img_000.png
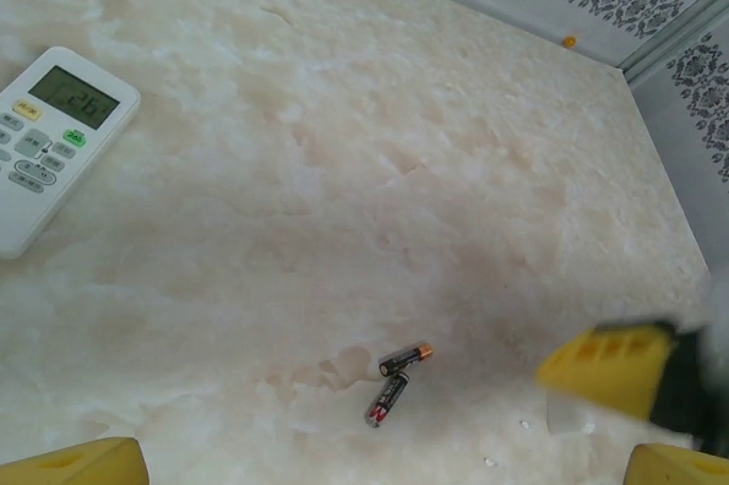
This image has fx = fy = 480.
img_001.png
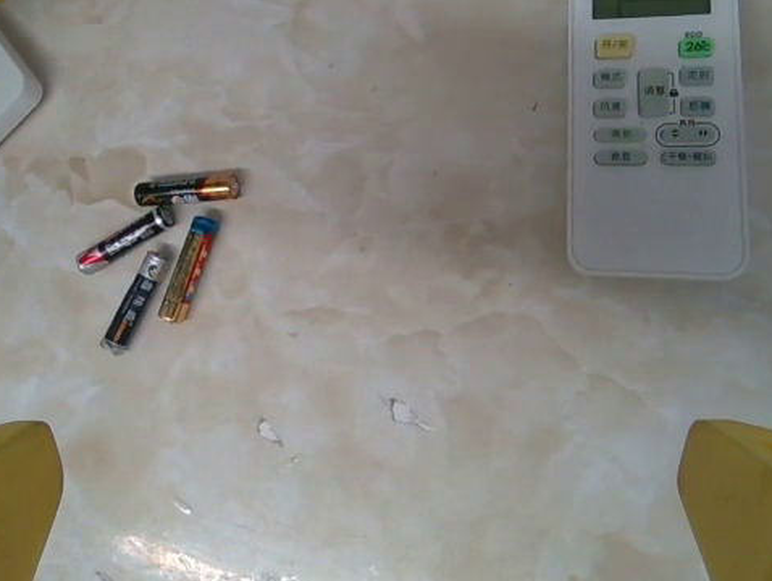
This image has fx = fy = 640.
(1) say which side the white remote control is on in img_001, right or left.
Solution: Right
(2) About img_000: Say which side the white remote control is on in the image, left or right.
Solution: Left
